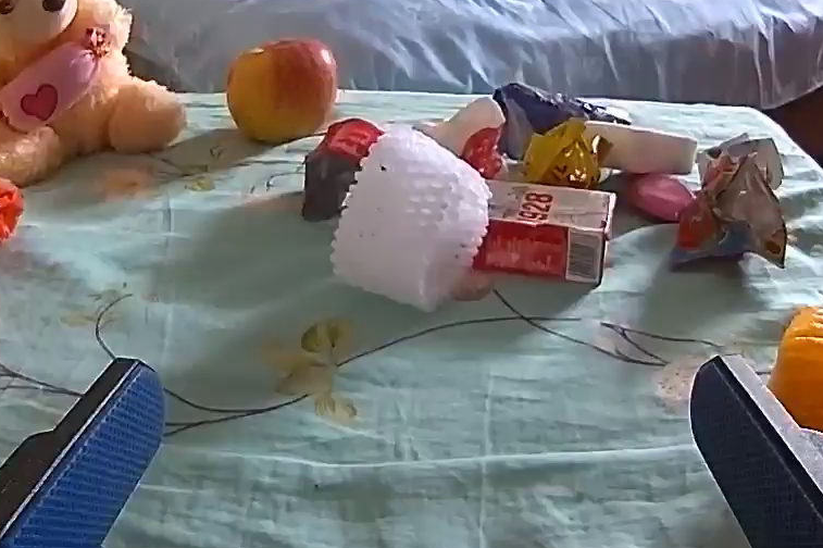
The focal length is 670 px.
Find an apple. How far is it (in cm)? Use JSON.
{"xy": [281, 90], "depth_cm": 52.0}
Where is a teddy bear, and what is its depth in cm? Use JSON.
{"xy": [52, 47], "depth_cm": 46.5}
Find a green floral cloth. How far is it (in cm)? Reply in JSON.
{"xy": [411, 438], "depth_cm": 24.5}
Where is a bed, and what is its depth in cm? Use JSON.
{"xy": [509, 14], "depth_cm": 83.9}
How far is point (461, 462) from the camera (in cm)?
23.3
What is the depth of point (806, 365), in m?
0.202
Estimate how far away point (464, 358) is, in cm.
28.9
